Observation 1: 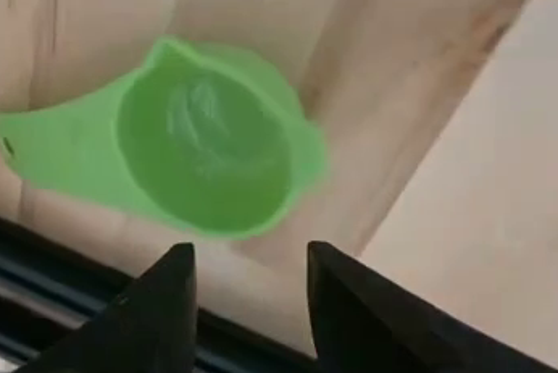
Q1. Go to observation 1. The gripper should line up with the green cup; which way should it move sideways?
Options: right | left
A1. left

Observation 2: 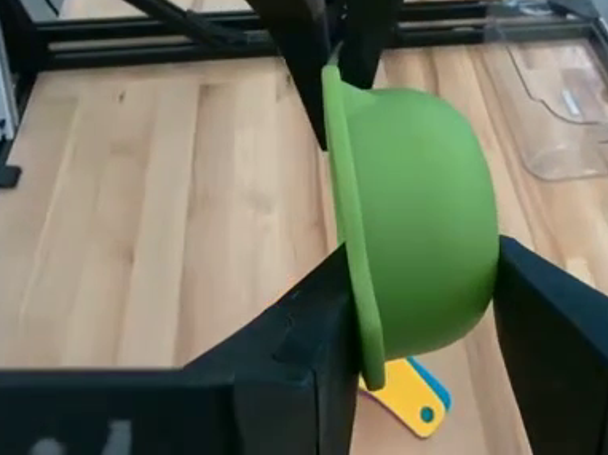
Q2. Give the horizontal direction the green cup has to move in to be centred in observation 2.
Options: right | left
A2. left

